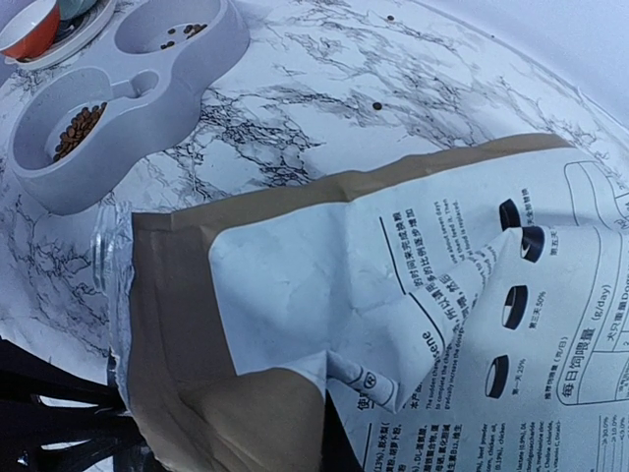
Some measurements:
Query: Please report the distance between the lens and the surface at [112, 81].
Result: ~26.0 cm
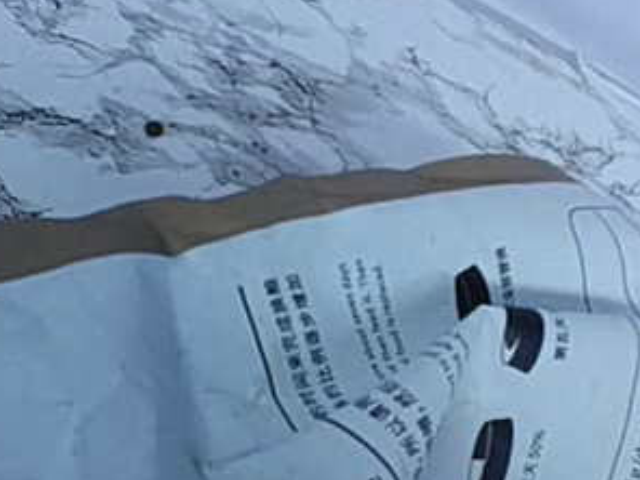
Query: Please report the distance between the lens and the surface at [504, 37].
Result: ~48.3 cm
